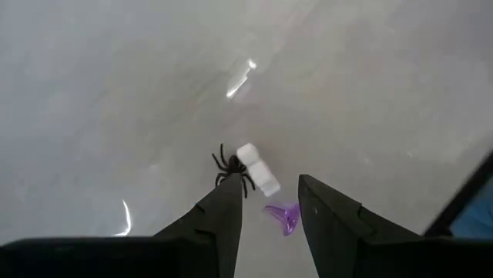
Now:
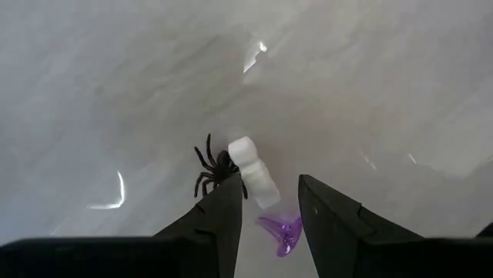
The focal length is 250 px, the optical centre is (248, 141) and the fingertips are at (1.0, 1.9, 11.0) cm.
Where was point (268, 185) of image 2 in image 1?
[270, 178]
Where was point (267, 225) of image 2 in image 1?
[273, 211]
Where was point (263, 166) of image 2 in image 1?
[264, 164]
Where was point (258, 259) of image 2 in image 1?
[267, 241]
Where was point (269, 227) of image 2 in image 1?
[274, 213]
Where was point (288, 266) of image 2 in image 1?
[292, 244]
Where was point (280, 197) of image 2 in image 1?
[281, 187]
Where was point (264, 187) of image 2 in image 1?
[267, 180]
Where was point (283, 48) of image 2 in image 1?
[268, 69]
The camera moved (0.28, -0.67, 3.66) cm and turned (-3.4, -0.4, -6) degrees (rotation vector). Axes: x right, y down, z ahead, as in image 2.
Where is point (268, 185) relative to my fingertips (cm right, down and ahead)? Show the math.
Same point in image 1: (270, 178)
Lens distortion: small
With the camera's turn undone = (270, 178) rotated by (3.4, 0.4, 6) degrees = (268, 165)
Shift in y = 165 - 185 = -20 px
Pixels from centre = 165 - 141 = 24 px
Depth = (focal length · move down - pixels from centre · move ahead) / shift = (250 · (-0.67) - 24 · 3.66) / (-20) = (-167.5 - 87.84) / (-20) = -255.34 / (-20) = 12.8 cm
Right of the camera = (x - centre x) · depth / focal length = (268 - 248) · 12.8 / 250 = 1.0 cm
Down from the camera = (y - centre y) · depth / focal length = (185 - 141) · 12.8 / 250 = 2.3 cm
From the fingertips = (right, down, depth) - fingertips = (1.0, 2.3, 12.8) - (1.0, 1.9, 11.0) = (0.0, 0.4, 1.8) cm
Between the fingers? no
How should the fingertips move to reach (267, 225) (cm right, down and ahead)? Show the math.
Same point in image 1: (273, 211)
Lens distortion: small
With the camera's turn undone = (273, 211) rotated by (3.4, 0.4, 6) degrees = (268, 198)
Shift in y = 198 - 225 = -27 px
Pixels from centre = 198 - 141 = 57 px
Depth = (focal length · move down - pixels from centre · move ahead) / shift = (250 · (-0.67) - 57 · 3.66) / (-27) = (-167.5 - 208.62) / (-27) = -376.12 / (-27) = 13.9 cm
Right of the camera = (x - centre x) · depth / focal length = (267 - 248) · 13.9 / 250 = 1.1 cm
Down from the camera = (y - centre y) · depth / focal length = (225 - 141) · 13.9 / 250 = 4.7 cm
From the fingertips = (right, down, depth) - fingertips = (1.1, 4.7, 13.9) - (1.0, 1.9, 11.0) = (0.1, 2.8, 2.9) cm
Between the fingers? no
